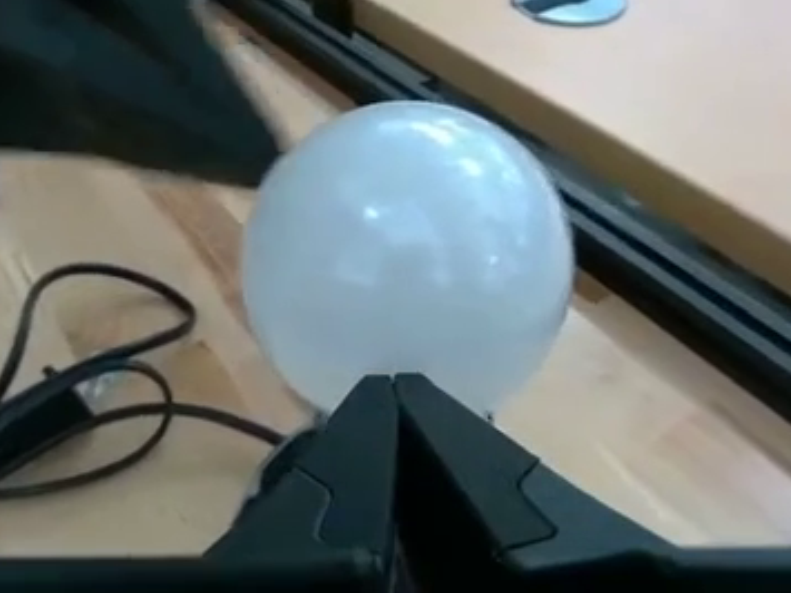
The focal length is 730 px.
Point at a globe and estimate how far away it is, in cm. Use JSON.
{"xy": [408, 250], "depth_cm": 11.9}
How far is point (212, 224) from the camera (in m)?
0.34
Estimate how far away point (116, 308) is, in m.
0.31
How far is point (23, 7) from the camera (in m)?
0.12
